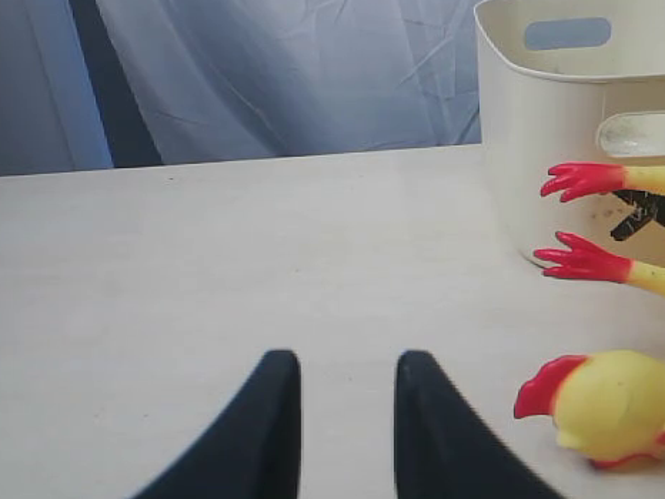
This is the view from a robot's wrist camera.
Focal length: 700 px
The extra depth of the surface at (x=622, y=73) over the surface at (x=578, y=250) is 262 mm.
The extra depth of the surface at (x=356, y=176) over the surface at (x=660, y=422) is 337 mm.
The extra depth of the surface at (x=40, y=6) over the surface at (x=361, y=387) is 500 mm.
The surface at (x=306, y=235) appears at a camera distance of 562 mm.
